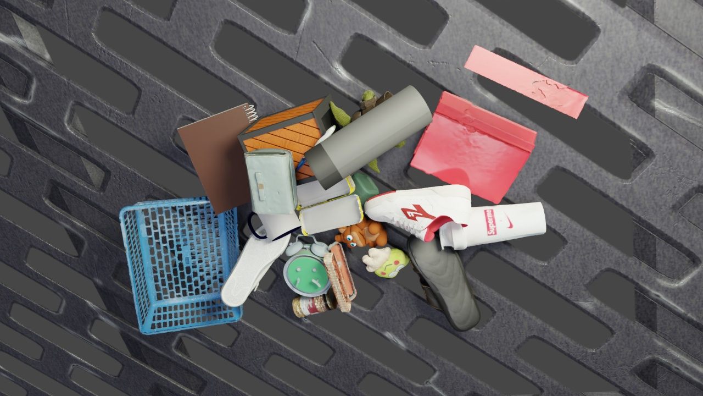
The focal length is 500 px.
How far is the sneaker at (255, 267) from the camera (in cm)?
122.4
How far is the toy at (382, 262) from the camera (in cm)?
119.8
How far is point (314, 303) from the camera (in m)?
1.27
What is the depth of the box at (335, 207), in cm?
113.1
